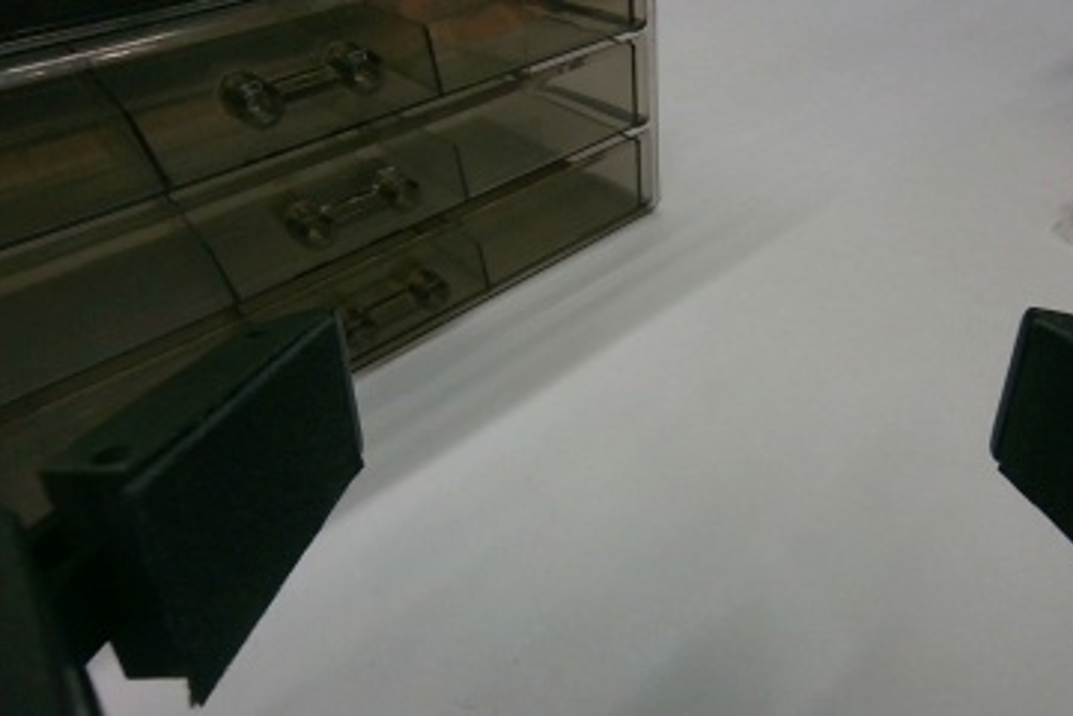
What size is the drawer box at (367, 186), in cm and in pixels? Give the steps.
Real size ≈ 6.9 cm
Opposite edges: (209, 246), (455, 154)
Size in the image = √((455 - 209)² + (246 - 154)²) = 263 px
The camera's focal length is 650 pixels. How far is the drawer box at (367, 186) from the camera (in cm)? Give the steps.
Depth = focal length × real size / size in the image = 650 × 6.9 / 263 = 17.1 cm
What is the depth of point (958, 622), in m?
0.138
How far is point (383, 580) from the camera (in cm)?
15.2
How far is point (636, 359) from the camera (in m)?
0.204
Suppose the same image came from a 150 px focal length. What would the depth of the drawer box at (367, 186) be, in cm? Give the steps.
Depth = focal length × real size / size in the image = 150 × 6.9 / 263 = 3.9 cm
